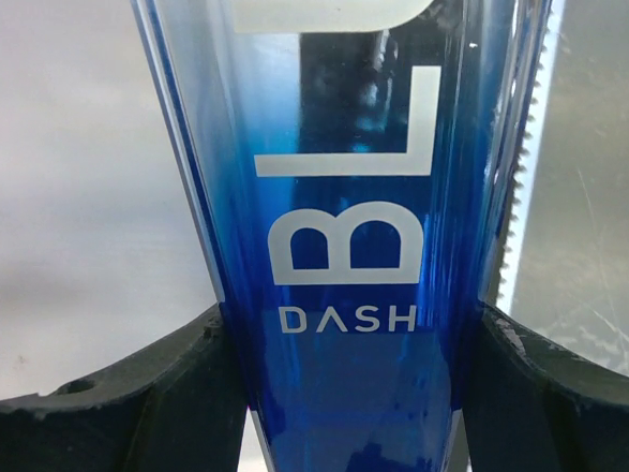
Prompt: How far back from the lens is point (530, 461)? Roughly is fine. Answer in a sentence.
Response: The estimated depth of point (530, 461) from the camera is 70 mm.

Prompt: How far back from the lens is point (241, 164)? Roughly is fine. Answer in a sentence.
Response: The estimated depth of point (241, 164) from the camera is 76 mm.

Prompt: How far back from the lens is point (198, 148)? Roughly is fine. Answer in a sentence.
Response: The estimated depth of point (198, 148) from the camera is 77 mm.

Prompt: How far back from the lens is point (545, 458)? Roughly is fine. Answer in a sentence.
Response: The estimated depth of point (545, 458) from the camera is 64 mm.

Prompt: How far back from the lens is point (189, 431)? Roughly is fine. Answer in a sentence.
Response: The estimated depth of point (189, 431) from the camera is 81 mm.

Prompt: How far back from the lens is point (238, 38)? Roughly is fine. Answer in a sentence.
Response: The estimated depth of point (238, 38) from the camera is 64 mm.

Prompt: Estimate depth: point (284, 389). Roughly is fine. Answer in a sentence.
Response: The range from the camera to point (284, 389) is 109 mm.

